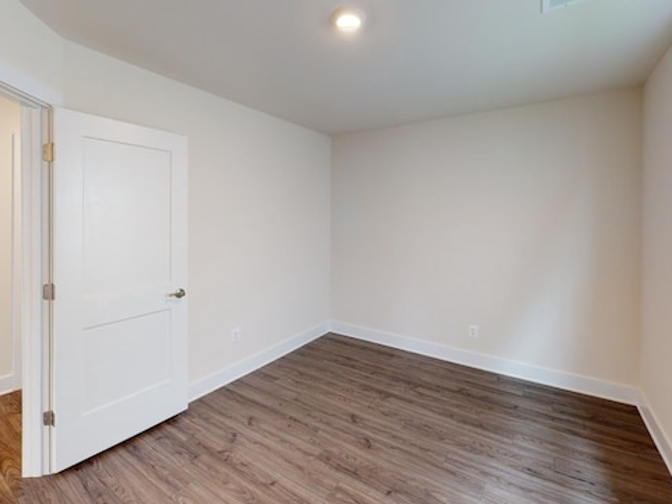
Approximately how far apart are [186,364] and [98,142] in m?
1.65

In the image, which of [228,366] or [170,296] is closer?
[170,296]

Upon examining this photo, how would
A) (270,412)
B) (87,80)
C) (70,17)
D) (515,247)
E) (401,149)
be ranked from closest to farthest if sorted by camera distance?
(70,17), (87,80), (270,412), (515,247), (401,149)

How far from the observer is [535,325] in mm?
2946

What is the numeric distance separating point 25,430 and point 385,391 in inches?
93.8

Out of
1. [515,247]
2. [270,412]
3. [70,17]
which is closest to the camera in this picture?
[70,17]

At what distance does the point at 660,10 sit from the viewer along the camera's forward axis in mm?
1585

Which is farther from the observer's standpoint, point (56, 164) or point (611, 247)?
point (611, 247)

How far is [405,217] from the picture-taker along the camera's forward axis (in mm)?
3686

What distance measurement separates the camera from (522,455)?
2037mm

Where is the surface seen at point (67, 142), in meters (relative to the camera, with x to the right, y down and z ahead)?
(-1.52, -0.63, 1.91)

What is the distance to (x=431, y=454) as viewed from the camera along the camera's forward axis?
2.07 meters

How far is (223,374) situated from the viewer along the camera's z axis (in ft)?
9.71

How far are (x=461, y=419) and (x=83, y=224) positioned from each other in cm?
285

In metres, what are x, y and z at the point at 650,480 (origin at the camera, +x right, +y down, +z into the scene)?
(1.76, 1.28, 1.79)

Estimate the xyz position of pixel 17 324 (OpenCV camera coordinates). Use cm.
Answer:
(-273, 62, 290)

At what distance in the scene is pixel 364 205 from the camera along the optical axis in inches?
157

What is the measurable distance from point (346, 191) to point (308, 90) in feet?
5.23

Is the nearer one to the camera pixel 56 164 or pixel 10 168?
pixel 56 164

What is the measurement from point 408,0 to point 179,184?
74.1 inches

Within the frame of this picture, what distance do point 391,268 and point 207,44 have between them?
2.73 m

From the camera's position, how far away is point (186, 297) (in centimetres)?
261

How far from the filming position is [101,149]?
2.04 meters
